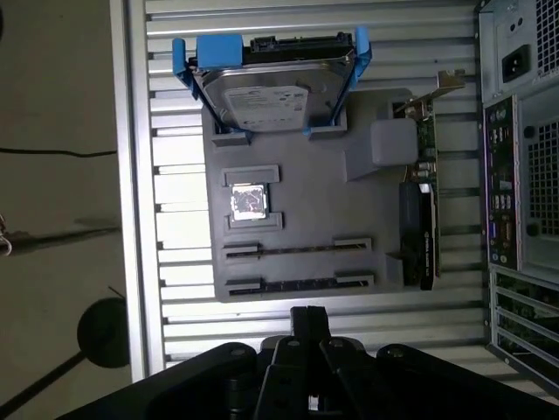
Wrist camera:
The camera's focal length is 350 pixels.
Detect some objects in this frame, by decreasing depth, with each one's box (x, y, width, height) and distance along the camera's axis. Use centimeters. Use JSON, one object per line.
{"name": "gray plastic tray", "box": [203, 90, 203, 212], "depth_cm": 35.3}
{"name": "hard drive", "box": [173, 28, 198, 104], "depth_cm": 22.7}
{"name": "blue plastic drive bracket", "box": [330, 26, 42, 99], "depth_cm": 20.0}

